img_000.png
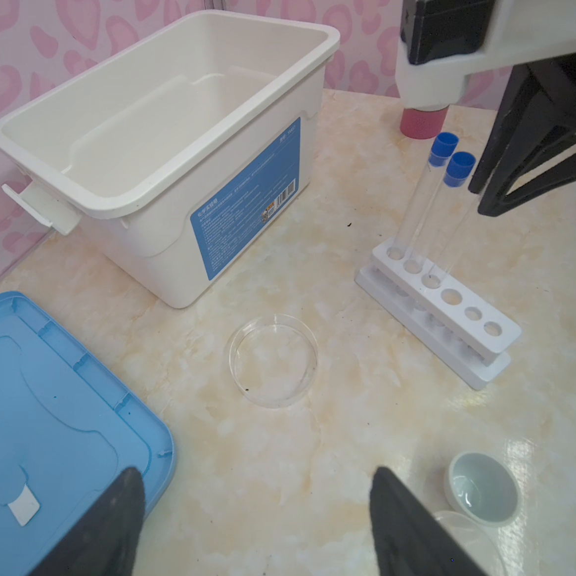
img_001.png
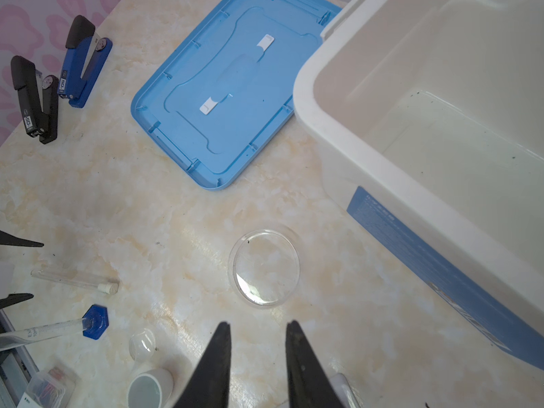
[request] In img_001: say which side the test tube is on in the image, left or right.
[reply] left
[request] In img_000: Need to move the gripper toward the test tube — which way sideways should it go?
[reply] right
